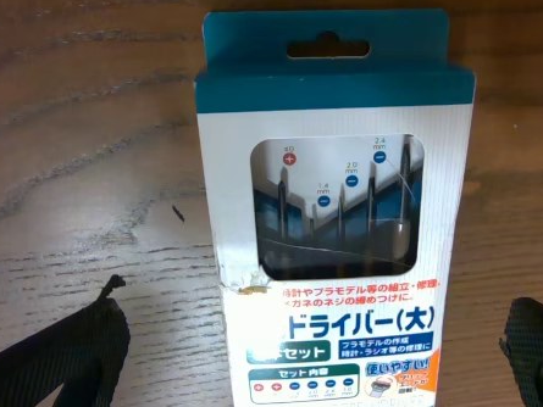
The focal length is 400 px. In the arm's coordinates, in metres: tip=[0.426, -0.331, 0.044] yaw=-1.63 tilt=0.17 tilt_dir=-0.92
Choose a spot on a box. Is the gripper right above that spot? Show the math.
Box: pixel (336, 100)
Where the gripper would land: (299, 264)
Gap right in the picture ≈ 0.010 m
Gap up in the picture ≈ 0.052 m
Picture right, in the arm's axes = (cos(yaw), sin(yaw)) = (cos(-1.63), sin(-1.63)) = (-0.059, -0.998)
Picture up, in the arm's axes = (-sin(yaw), cos(yaw)) = (0.998, -0.059)
Move = gap right × picture right + gap up × picture up = 0.010 × (-0.059, -0.998) + 0.052 × (0.998, -0.059) = (0.051, -0.013) m
Goal = tip + move = (0.426, -0.331) + (0.051, -0.013) = (0.477, -0.344) m
Length of the move = √(0.051² + (-0.013)²) = 0.053 m
Lined up (within 0.02 m)? 0.053 ≥ 0.02, so no
